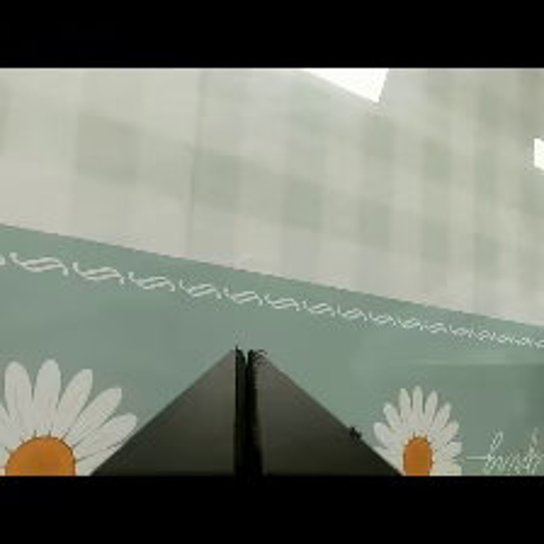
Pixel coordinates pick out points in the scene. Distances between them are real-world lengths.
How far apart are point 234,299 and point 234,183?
80mm

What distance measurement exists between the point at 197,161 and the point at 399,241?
7.80 inches

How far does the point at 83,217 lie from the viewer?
1.108 ft

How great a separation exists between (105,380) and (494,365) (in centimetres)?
38.3

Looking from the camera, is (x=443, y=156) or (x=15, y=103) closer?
(x=15, y=103)

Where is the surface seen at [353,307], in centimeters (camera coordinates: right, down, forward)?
(7.8, 2.0, 45.6)

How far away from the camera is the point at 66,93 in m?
0.338

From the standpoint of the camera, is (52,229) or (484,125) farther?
(484,125)

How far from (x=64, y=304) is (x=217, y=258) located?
0.106 meters

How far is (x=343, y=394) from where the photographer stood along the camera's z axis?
44.3 centimetres

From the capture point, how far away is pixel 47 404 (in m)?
0.317

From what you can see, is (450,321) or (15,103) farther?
(450,321)

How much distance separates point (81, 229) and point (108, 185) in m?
0.032

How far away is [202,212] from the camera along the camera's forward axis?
38.4 centimetres

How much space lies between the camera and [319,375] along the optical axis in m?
0.430

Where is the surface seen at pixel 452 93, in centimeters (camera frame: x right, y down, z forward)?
(18.9, -17.9, 55.3)

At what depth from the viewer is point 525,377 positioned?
1.916 ft

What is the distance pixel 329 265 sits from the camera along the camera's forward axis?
444mm

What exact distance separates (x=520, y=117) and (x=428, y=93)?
0.493 feet

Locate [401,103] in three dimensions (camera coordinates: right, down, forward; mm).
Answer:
(129, -156, 509)

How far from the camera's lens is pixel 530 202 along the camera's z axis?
0.616 metres
